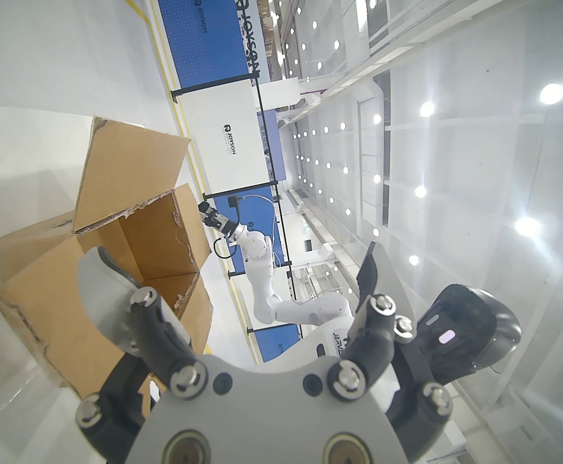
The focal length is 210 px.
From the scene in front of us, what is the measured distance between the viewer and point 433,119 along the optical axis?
4.438m

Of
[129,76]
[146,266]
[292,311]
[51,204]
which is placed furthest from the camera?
[129,76]

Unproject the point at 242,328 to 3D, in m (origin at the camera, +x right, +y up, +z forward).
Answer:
(-0.507, -1.758, 4.003)

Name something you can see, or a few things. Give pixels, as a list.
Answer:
- box (132, 211)

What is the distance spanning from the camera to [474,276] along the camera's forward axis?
4368mm

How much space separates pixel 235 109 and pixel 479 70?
458.1 cm

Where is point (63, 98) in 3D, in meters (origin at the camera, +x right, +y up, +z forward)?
(-1.052, 0.702, 0.976)

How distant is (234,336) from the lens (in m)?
3.442

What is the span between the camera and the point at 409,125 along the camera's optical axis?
5.036 meters

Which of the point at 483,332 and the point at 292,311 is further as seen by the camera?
the point at 292,311

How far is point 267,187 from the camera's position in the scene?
3.134 meters

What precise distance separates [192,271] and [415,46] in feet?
22.105

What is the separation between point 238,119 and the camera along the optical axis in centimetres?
270.7

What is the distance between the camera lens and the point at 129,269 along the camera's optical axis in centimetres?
51.1

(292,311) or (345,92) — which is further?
(345,92)

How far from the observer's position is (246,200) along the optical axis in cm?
320.5

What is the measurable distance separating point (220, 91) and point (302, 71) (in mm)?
6890

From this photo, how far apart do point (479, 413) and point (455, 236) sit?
13.779ft
